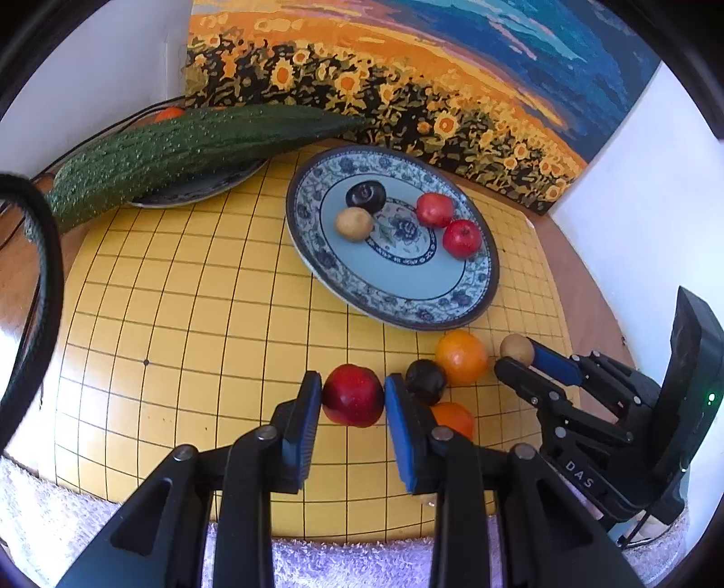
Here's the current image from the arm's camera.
Operator: If you measured straight from the point at (184, 130) to the point at (445, 288) with a ruler, what would you get?
Robot: roughly 21.8 cm
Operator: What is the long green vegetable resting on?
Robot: It is resting on a plate at the back left of the board.
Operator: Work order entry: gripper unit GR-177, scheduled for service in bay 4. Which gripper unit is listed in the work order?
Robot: The work order lists gripper unit GR-177.
Operator: How distant is the red fruit at (353, 396) from the plate at (475, 312)?
Robot: roughly 11.1 cm
Operator: Does the red fruit at (353, 396) appear closer to the camera than the point at (469, 120) in this picture?
Robot: yes
Operator: Estimate depth: the plate at (475, 312).
Robot: roughly 17.6 cm
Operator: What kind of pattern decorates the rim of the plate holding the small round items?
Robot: The rim has a blue floral pattern.
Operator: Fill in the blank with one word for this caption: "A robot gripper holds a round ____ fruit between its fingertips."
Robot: Red
